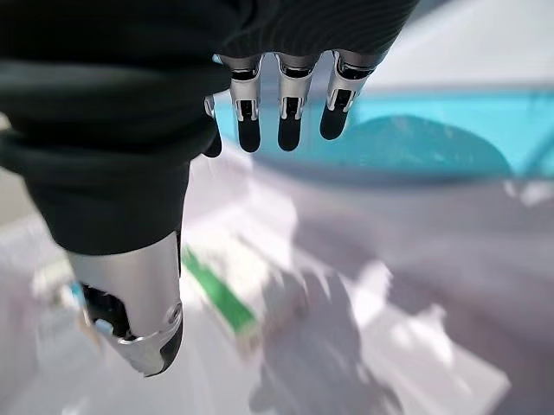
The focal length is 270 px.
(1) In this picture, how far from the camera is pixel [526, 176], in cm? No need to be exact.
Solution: Pixel [526, 176] sits about 11 cm away.
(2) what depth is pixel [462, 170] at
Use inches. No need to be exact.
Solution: I'd estimate 5 in.
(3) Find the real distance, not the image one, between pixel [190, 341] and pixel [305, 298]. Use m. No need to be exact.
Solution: Close to 0.11 m.
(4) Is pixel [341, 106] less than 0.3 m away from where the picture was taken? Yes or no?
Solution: yes
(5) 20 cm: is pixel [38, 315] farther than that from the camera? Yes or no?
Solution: yes
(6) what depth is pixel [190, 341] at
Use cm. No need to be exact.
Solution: Depth: 23 cm.
